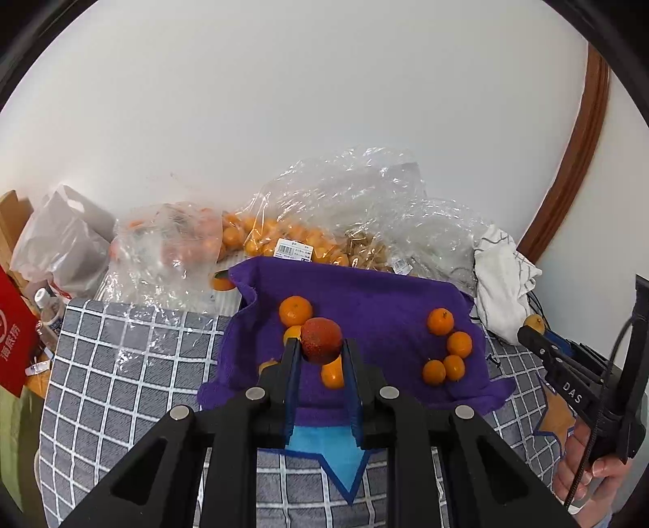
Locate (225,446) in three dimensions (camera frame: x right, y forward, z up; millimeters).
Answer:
(-26, 53, -44)

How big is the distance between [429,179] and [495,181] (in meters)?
0.177

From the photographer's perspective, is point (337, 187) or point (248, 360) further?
point (337, 187)

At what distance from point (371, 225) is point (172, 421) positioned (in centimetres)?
40.8

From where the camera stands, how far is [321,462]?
208 mm

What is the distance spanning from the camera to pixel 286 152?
372 mm

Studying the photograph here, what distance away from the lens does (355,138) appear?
362mm

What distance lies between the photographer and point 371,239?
41.2 cm

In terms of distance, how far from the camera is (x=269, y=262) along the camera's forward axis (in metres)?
0.339

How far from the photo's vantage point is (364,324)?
33.5 cm

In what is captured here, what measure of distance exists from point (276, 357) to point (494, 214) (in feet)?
1.881

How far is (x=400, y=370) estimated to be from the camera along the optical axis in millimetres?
295

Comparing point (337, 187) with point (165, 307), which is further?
point (337, 187)

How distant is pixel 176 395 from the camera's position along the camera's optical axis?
0.220 m

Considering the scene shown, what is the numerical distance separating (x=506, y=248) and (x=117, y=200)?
79.8cm

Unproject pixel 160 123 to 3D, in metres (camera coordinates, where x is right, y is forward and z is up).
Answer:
(-0.270, 0.293, 0.268)

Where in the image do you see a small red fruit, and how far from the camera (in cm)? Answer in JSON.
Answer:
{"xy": [321, 339], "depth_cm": 11.7}

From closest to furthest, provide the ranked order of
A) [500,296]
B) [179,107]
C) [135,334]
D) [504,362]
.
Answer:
[135,334] < [179,107] < [504,362] < [500,296]
